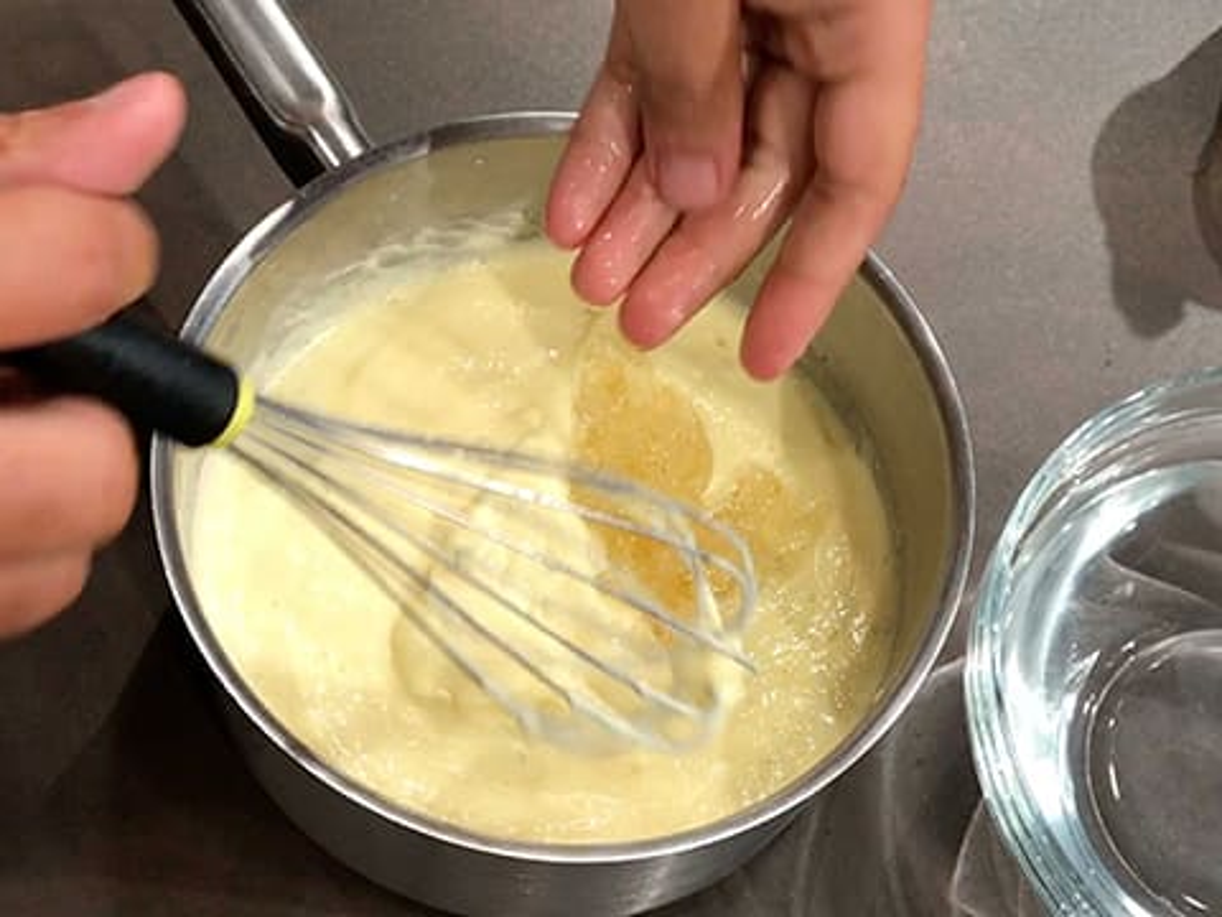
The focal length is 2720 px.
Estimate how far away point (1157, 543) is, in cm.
64.8
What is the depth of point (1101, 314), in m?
0.673
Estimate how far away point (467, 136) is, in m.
0.596
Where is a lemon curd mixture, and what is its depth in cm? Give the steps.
Position in the image: (599, 419)
Edges: (197, 526), (894, 582)
Span in pixels = √((894 − 197)² + (582 − 526)²) = 699 px
Physical span ≈ 15.9 cm
Depth = focal length × physical span ÷ span in pixels = 2720 × 15.9 ÷ 699 = 61.9 cm
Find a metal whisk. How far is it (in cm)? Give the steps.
Position in the image: (477, 546)
Edges: (19, 352), (742, 678)
Span in pixels = √((742 − 19)² + (678 − 352)²) = 793 px
Physical span ≈ 17.1 cm
Depth = focal length × physical span ÷ span in pixels = 2720 × 17.1 ÷ 793 = 58.7 cm
